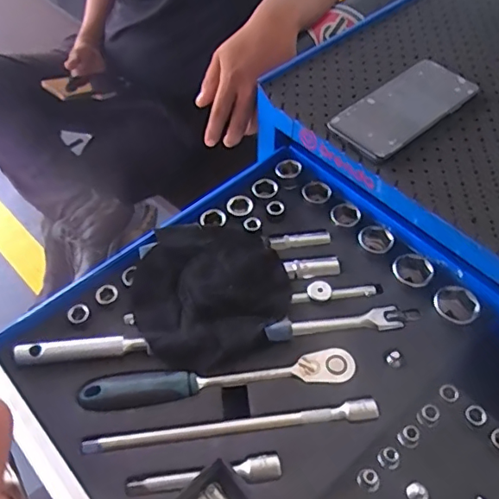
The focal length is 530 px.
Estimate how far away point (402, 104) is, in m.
0.549
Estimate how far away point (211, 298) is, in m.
0.505
